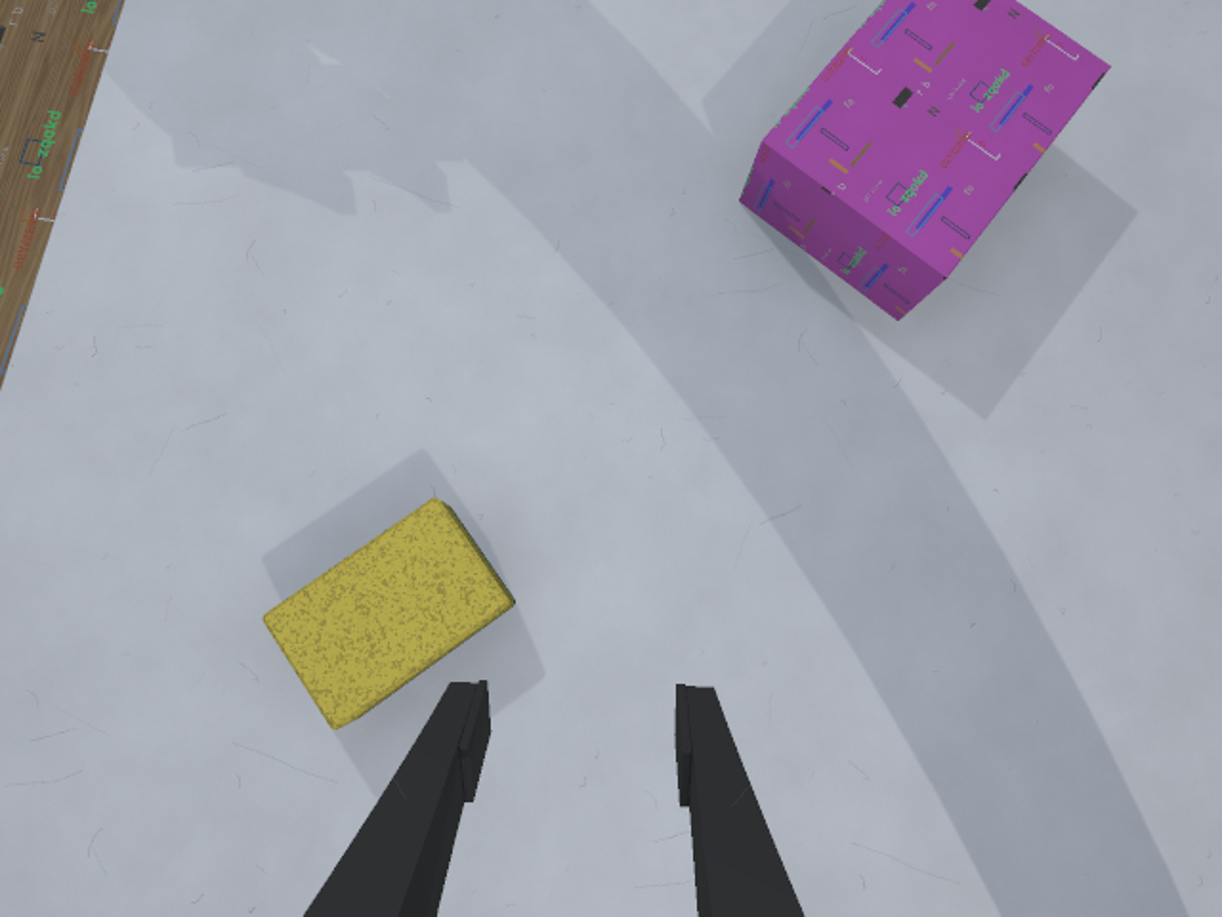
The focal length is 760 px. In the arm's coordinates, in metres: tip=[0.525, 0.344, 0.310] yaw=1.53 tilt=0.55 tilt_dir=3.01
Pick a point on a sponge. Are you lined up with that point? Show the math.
Sponge: at (388, 612)
Where the gripper would land: (585, 641)
Offset right in the picture ≈ -0.087 m
Offset up in the picture ≈ 0.012 m
Picture right, in the arm's axes = (cos(yaw), sin(yaw)) = (cos(1.53), sin(1.53)) = (0.041, 0.999)
Picture up, in the arm's axes = (-sin(yaw), cos(yaw)) = (-0.999, 0.041)
Move = offset right · picture right + offset up · picture up = -0.087 · (0.041, 0.999) + 0.012 · (-0.999, 0.041) = (-0.016, -0.086) m
New position = tip + move = (0.525, 0.344) + (-0.016, -0.086) = (0.509, 0.258) m
Distance to move = √((-0.016)² + (-0.086)²) = 0.087 m
Lined up (within 0.02 m)? 0.087 ≥ 0.02, so no
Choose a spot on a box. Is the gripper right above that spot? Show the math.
Box: at (917, 140)
Where the gripper would land: (585, 641)
Offset right in the picture ≈ 0.153 m
Offset up in the picture ≈ 0.234 m
Picture right, in the arm's axes = (cos(yaw), sin(yaw)) = (cos(1.53), sin(1.53)) = (0.041, 0.999)
Picture up, in the arm's axes = (-sin(yaw), cos(yaw)) = (-0.999, 0.041)
Move = offset right · picture right + offset up · picture up = 0.153 · (0.041, 0.999) + 0.234 · (-0.999, 0.041) = (-0.227, 0.162) m
New position = tip + move = (0.525, 0.344) + (-0.227, 0.162) = (0.298, 0.506) m
Distance to move = √((-0.227)² + 0.162²) = 0.279 m
Lined up (within 0.02 m)? 0.279 ≥ 0.02, so no
